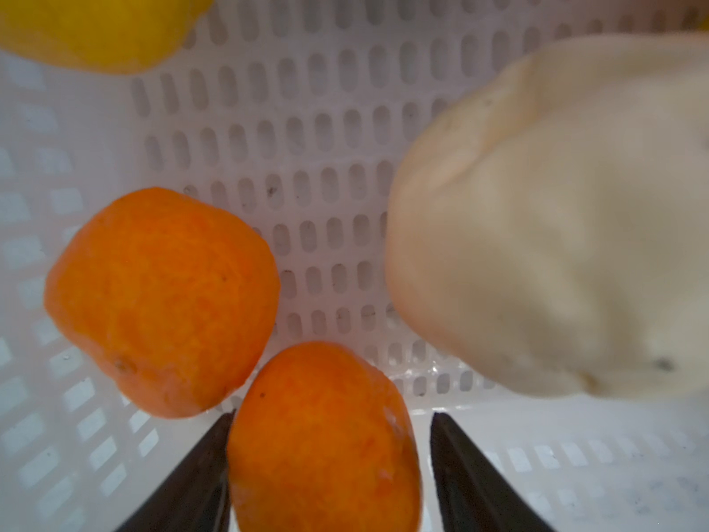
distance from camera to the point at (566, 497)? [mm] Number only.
114

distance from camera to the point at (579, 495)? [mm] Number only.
115

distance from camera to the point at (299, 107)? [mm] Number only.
95

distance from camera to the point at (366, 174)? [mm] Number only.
102

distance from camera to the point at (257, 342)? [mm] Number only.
82

